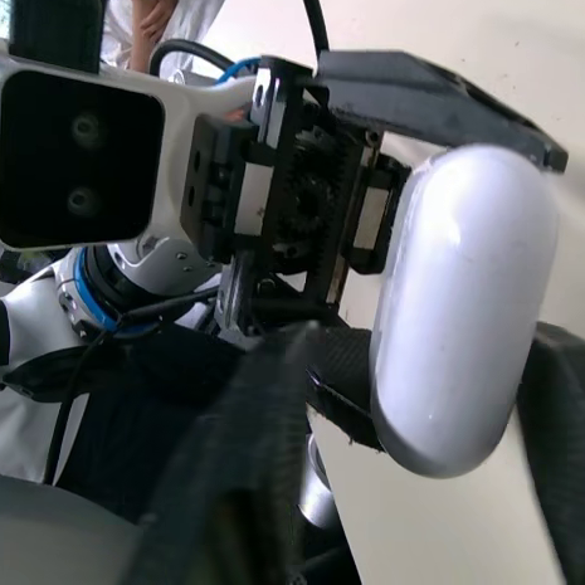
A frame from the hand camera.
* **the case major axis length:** 5.0 centimetres
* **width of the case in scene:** 2.4 centimetres
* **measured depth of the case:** 6.8 centimetres
